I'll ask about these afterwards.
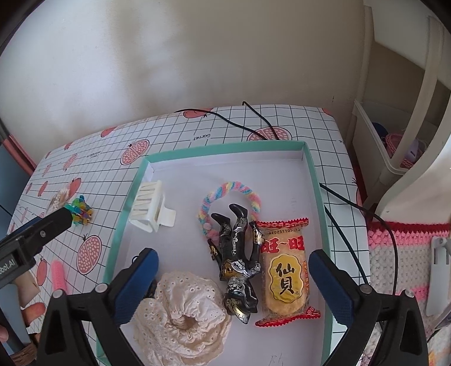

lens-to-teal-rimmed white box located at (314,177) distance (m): 0.176
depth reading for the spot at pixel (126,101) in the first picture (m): 0.440
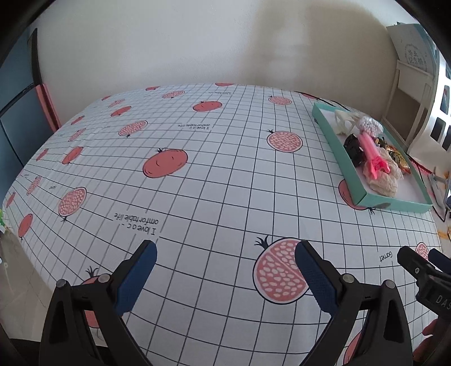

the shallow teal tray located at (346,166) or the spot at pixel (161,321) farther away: shallow teal tray located at (346,166)
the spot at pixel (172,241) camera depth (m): 0.164
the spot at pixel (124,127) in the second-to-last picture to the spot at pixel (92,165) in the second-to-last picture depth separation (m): 0.065
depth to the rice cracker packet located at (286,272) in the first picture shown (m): 0.128
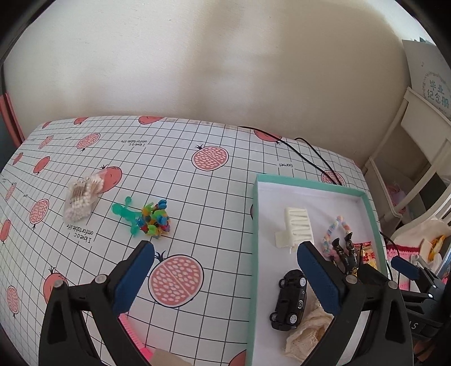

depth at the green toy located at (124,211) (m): 0.202
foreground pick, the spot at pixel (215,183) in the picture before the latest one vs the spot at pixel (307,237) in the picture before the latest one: spot at pixel (307,237) in the picture before the latest one
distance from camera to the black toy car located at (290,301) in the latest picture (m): 0.147
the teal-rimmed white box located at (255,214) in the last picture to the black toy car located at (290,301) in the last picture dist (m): 0.118
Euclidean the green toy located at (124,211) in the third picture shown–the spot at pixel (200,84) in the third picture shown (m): 0.346
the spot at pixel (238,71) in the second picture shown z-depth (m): 0.508
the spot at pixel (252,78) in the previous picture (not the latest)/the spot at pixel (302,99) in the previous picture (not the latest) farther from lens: spot at pixel (252,78) in the previous picture (not the latest)
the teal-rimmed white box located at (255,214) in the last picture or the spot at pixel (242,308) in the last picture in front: spot at pixel (242,308) in the last picture
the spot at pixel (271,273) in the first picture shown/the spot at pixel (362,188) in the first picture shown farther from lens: spot at pixel (362,188) in the first picture shown
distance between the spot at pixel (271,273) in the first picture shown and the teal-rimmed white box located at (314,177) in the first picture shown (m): 0.108
